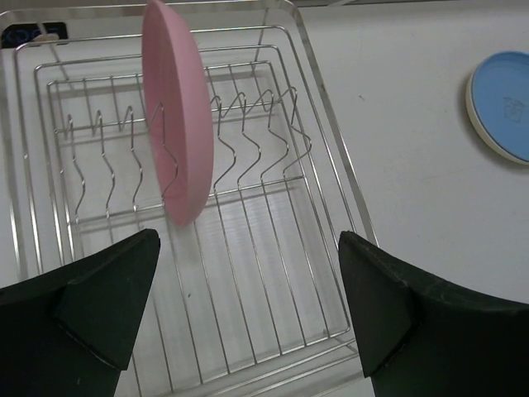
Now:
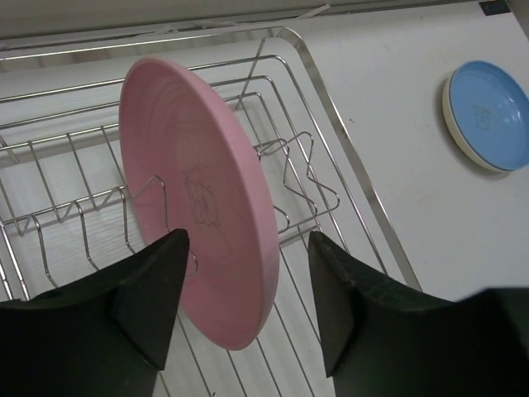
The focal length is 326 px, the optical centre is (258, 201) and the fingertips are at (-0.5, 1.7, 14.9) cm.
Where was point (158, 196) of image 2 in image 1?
[159, 118]
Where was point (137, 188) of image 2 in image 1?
[151, 119]
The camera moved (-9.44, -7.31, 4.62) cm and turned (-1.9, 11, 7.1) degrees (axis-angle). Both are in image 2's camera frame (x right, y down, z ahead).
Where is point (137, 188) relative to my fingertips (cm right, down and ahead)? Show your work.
In image 1: (151, 119)
Lens distortion: small
Without the rotation = (151, 119) rotated by (1.9, -11, -7.1) degrees = (63, 119)
Parallax in x = 63 - 137 = -74 px
Pixels from centre = 63 - 258 = -195 px
Depth = (focal length · move right - pixels from centre · move ahead) / parallax = (326 · (-9.44) - (-195) · 4.62) / (-74) = (-3077.44 - (-900.9)) / (-74) = -2176.54 / (-74) = 29.4 cm
Right of the camera = (x - centre x) · depth / focal length = (137 - 258) · 29.4 / 326 = -10.9 cm
Down from the camera = (y - centre y) · depth / focal length = (188 - 201) · 29.4 / 326 = -1.2 cm
From the fingertips = (right, down, depth) - fingertips = (-10.9, -1.2, 29.4) - (-0.5, 1.7, 14.9) = (-10.4, -2.9, 14.5) cm
Would closing now pinch that exact spot? no
